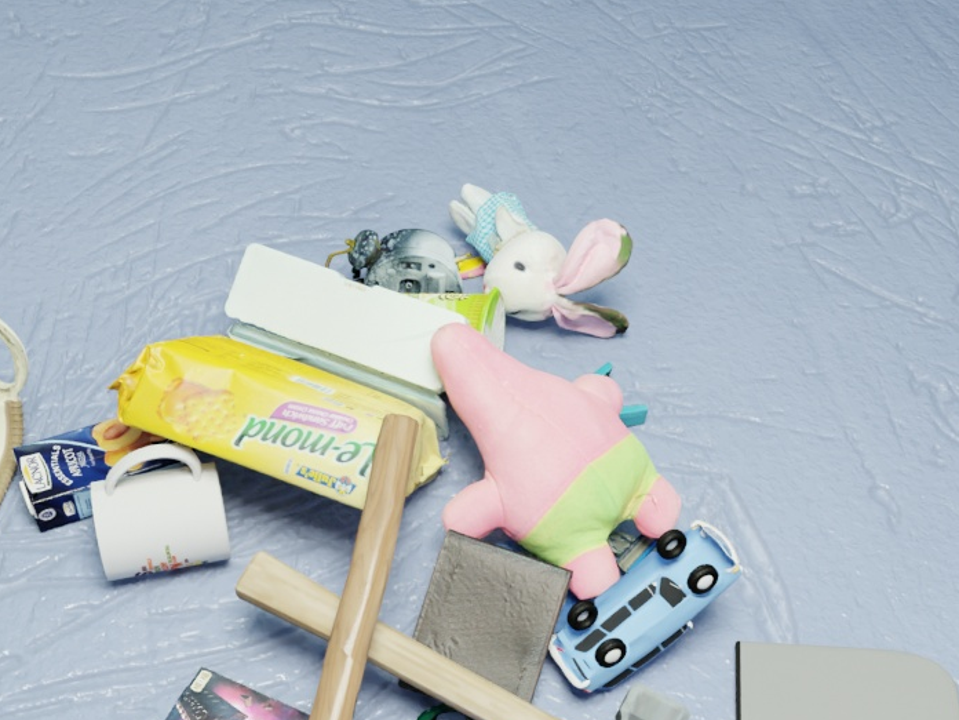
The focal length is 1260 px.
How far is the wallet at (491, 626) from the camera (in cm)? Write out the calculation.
Edge pixels: (509, 550), (470, 671)
Actual size ~ 9.2 cm
Size in the image = sqrt((509 - 470)**2 + (671 - 550)**2) = 127 px
Distance = focal length * actual size / size in the image = 1260 * 9.2 / 127 = 91.3 cm
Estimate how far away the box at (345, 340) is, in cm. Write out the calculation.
Edge pixels: (225, 300), (445, 405)
Actual size ~ 20.0 cm
Size in the image = sqrt((445 - 225)**2 + (405 - 300)**2) = 244 px
Distance = focal length * actual size / size in the image = 1260 * 20.0 / 244 = 103.3 cm
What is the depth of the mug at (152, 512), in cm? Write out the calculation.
Edge pixels: (92, 519), (222, 495)
Actual size ~ 9.8 cm
Size in the image = sqrt((222 - 92)**2 + (519 - 495)**2) = 132 px
Distance = focal length * actual size / size in the image = 1260 * 9.8 / 132 = 93.5 cm
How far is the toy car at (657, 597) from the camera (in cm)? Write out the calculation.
Edge pixels: (560, 671), (730, 544)
Actual size ~ 15.5 cm
Size in the image = sqrt((730 - 560)**2 + (671 - 544)**2) = 212 px
Distance = focal length * actual size / size in the image = 1260 * 15.5 / 212 = 92.1 cm
